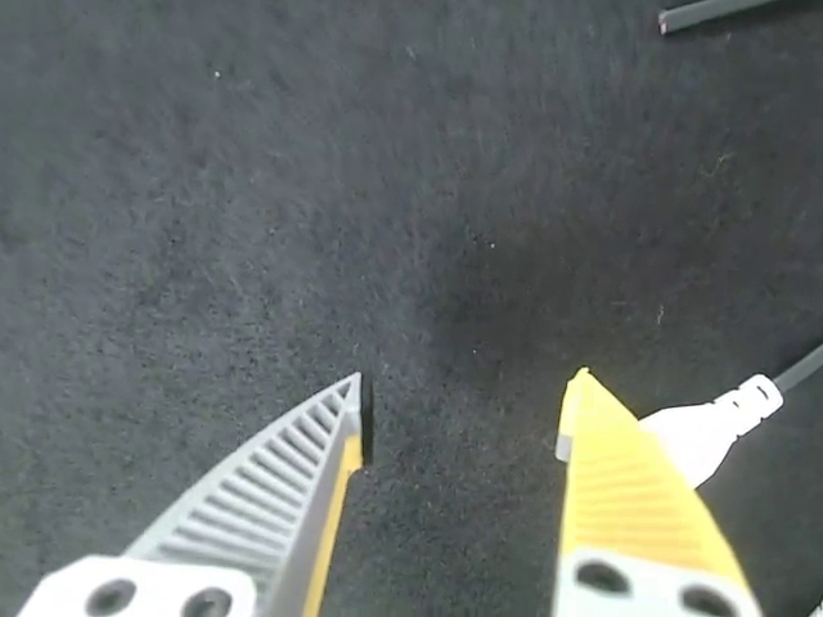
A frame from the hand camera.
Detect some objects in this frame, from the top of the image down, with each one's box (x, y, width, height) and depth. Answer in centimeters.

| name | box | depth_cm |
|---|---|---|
| dark gray cable | [773, 344, 50, 49] | 14.8 |
| white cable connector | [640, 374, 143, 113] | 14.6 |

